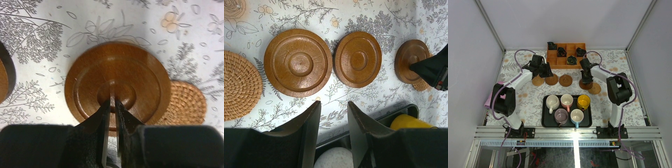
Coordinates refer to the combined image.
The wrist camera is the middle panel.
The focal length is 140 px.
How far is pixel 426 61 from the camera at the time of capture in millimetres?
289

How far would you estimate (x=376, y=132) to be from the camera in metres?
0.07

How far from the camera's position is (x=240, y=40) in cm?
18.6

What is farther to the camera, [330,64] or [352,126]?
[330,64]

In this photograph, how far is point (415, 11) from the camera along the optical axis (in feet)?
1.05

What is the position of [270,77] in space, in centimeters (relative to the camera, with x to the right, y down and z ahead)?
(-10.0, -1.2, 20.3)

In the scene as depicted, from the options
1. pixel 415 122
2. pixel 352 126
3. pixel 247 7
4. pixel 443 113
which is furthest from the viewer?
pixel 443 113

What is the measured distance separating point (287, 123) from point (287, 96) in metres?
0.15

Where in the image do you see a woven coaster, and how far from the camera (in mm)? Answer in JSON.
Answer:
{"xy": [239, 85], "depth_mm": 192}

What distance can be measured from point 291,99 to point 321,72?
0.07m

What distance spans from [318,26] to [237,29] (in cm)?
11.4

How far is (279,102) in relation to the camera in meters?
0.23

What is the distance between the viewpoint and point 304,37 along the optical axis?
213 millimetres

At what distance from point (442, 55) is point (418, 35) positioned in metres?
0.12

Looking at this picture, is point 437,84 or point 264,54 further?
point 437,84

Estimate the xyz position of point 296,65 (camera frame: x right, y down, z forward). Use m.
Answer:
(-0.066, -0.033, 0.220)

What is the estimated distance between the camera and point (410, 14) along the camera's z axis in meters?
0.31

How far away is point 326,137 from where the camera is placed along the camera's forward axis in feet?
0.93
